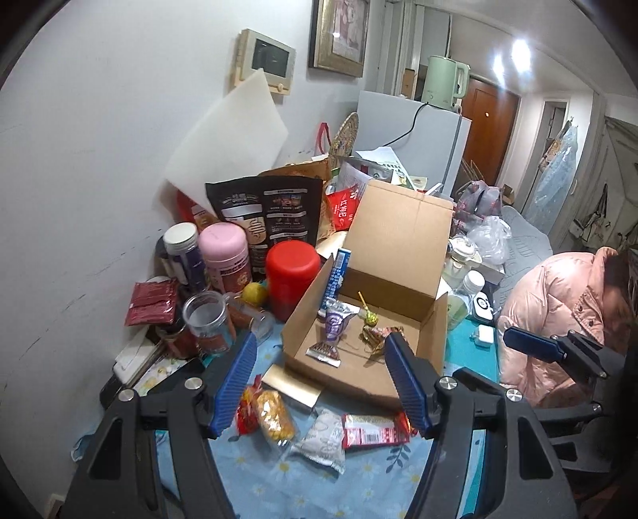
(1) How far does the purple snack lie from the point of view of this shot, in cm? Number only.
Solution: 44.3
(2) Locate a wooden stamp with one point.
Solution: Can't see any wooden stamp
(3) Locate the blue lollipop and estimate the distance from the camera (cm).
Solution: Not in the image
